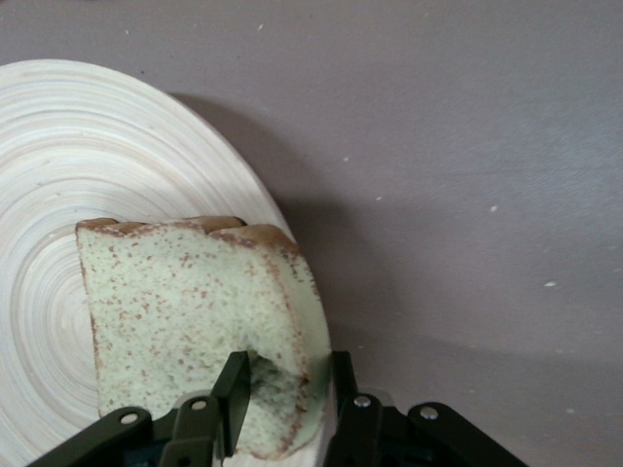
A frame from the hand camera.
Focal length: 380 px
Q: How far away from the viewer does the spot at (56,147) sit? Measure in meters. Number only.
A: 0.200
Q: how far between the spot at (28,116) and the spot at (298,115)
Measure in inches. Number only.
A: 5.5
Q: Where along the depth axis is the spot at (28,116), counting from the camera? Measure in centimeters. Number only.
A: 19.4
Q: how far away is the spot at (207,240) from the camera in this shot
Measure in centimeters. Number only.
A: 15.6
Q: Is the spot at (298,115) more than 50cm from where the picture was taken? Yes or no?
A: No.
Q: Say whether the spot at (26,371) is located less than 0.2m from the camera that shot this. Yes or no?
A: No.
